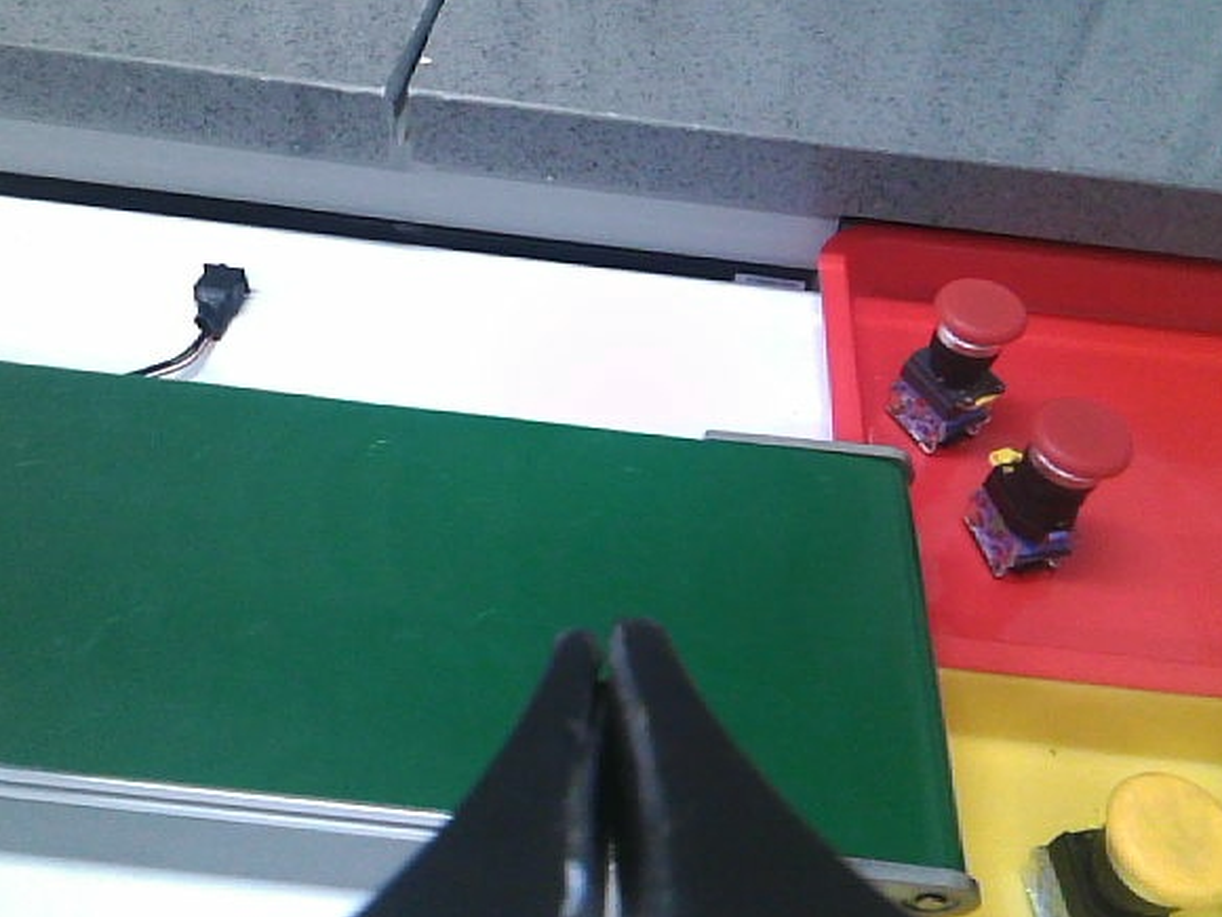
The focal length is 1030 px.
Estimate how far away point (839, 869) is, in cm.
6.9
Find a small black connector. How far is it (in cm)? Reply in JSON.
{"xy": [222, 285], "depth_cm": 50.7}
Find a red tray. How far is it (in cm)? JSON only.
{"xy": [1164, 597], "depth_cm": 43.3}
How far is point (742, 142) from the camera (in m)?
0.482
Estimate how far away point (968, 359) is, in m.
0.440
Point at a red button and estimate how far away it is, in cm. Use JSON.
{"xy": [980, 313], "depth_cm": 43.4}
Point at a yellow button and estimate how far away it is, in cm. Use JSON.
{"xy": [1174, 840], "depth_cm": 29.2}
